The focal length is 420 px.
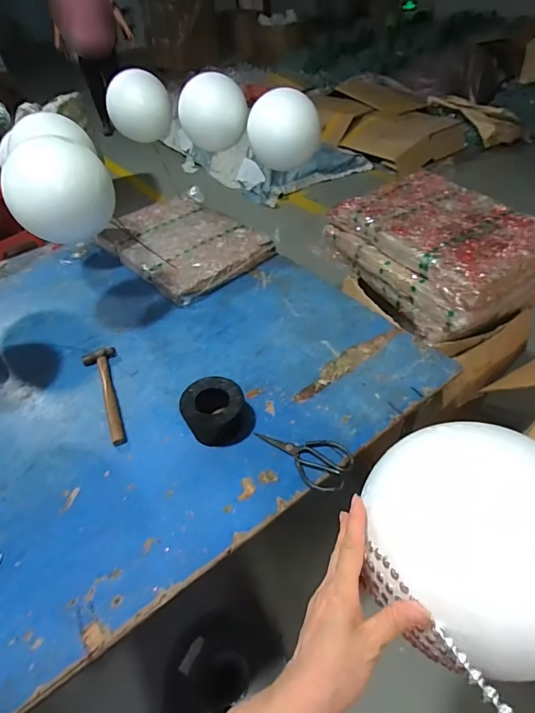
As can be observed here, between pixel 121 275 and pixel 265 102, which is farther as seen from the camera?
pixel 121 275

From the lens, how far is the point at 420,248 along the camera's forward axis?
40.40 inches

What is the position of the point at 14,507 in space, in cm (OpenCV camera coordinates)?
(-44.9, 26.8, 74.8)

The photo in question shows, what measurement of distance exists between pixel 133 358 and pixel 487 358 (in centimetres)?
88.0

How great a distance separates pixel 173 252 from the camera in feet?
4.123

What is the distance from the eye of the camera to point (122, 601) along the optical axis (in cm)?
61.9

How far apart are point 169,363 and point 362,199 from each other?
0.737m

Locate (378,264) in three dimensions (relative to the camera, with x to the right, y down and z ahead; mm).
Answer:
(300, -248, 1134)

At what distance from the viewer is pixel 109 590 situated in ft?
2.070

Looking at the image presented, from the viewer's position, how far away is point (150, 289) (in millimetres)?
1212

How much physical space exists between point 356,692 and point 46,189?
0.871 m

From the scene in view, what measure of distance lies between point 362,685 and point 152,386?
73.4cm

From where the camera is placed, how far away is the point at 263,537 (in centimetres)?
115.8

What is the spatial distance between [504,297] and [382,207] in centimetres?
41.6

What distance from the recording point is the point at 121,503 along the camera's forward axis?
2.399 feet

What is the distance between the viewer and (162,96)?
1424 millimetres

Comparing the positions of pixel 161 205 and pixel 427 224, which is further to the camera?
pixel 161 205

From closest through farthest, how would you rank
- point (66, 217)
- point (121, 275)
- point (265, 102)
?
1. point (66, 217)
2. point (265, 102)
3. point (121, 275)

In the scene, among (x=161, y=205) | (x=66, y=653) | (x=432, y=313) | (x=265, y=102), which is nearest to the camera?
(x=66, y=653)

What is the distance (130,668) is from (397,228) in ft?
4.470

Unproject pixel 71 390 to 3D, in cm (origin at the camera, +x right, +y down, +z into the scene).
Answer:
(-43.8, 7.6, 94.0)

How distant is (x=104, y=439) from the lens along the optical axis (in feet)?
2.712

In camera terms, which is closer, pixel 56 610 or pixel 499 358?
pixel 56 610
